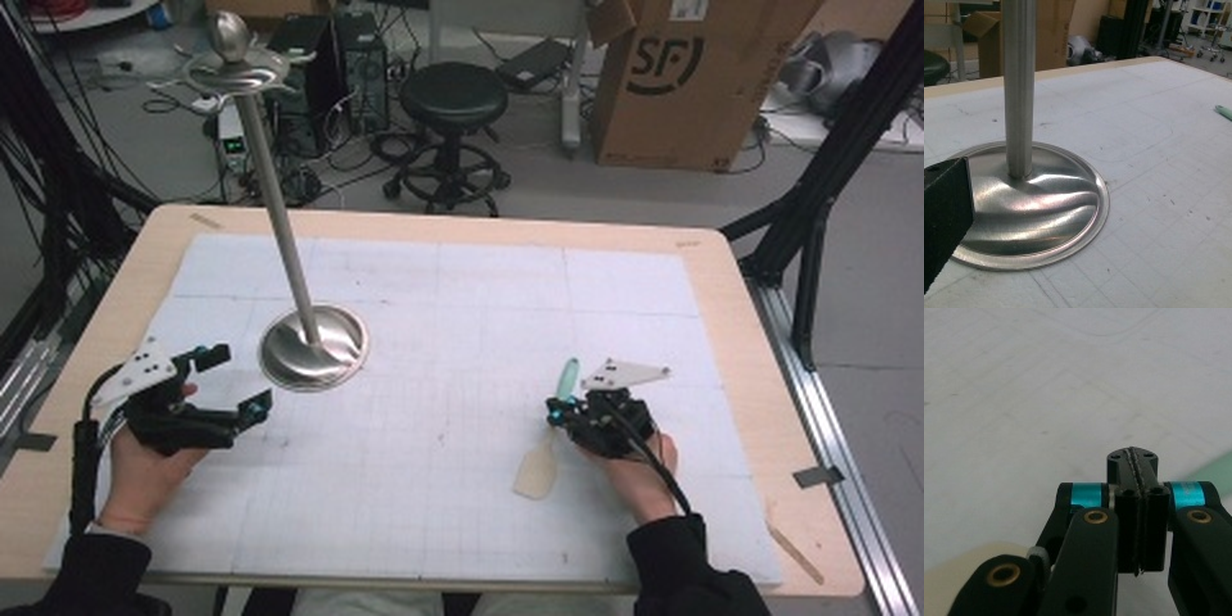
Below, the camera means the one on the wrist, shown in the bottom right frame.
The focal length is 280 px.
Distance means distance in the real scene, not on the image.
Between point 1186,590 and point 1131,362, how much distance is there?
0.461ft

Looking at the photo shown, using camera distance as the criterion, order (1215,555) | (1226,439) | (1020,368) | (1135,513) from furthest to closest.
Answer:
(1020,368) → (1226,439) → (1135,513) → (1215,555)

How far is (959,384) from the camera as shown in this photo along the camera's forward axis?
18.0 cm

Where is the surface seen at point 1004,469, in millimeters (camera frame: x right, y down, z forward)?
(-36, 4, 142)

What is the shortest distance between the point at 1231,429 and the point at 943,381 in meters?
0.172

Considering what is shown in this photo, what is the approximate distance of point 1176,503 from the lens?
2.96 inches

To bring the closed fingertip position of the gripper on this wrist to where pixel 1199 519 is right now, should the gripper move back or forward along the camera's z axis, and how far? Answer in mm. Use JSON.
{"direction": "back", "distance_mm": 45}

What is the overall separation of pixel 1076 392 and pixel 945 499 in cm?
8.8

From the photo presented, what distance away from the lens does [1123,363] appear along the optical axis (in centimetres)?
16.9

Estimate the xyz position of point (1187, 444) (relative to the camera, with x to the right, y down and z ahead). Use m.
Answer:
(0.053, -0.008, 0.131)

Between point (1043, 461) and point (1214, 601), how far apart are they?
4.16 inches

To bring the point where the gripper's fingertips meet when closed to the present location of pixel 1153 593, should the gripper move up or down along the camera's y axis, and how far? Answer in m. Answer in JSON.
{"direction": "down", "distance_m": 0.042}

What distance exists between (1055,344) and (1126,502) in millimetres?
149

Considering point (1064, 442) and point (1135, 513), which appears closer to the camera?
point (1135, 513)

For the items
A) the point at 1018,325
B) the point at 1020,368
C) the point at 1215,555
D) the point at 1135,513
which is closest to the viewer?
the point at 1215,555

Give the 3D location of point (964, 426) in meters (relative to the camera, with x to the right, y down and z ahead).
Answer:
(-0.063, -0.020, 0.161)

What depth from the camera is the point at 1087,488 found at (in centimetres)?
8.3

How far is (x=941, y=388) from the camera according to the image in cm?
18.0

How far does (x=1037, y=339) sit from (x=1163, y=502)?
163 mm

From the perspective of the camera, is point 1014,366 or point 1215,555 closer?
point 1215,555

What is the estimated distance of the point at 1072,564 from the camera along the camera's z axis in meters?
0.052

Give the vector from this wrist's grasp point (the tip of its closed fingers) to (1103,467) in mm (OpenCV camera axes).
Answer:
(-6, -4, 21)

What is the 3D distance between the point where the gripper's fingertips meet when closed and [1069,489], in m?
0.035

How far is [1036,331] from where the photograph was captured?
0.654 feet

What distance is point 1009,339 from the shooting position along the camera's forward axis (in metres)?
0.198

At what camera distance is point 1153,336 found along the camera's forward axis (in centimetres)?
18.0

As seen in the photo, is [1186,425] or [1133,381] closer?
[1186,425]
